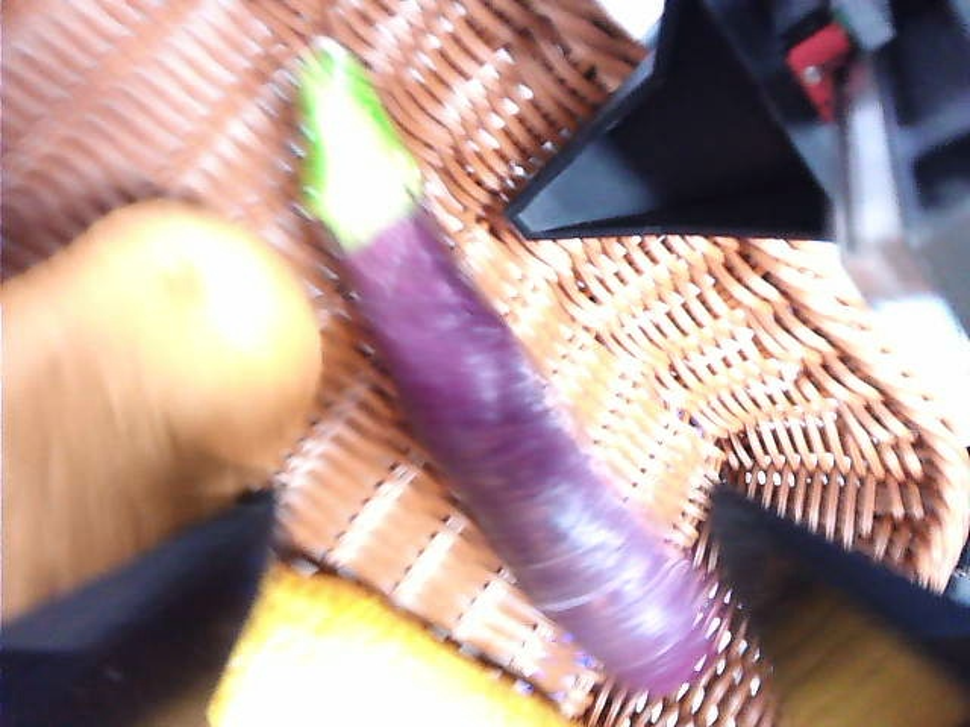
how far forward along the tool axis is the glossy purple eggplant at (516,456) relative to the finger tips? 4.8 cm
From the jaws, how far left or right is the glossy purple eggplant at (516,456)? right by 0.5 cm
